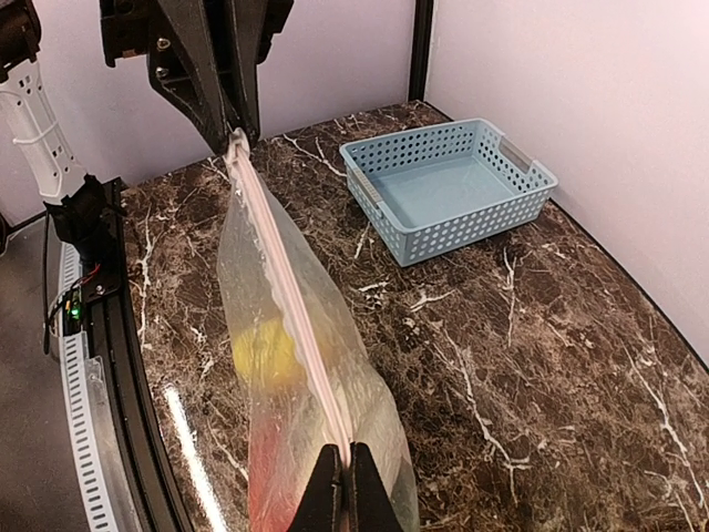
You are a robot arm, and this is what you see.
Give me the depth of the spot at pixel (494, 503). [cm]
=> 32.3cm
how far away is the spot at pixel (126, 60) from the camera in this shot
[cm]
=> 52.8cm
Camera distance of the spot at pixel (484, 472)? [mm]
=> 346mm
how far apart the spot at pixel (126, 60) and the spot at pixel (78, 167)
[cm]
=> 26.2cm
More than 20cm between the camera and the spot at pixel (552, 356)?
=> Yes
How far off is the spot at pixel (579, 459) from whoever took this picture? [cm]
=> 34.2cm
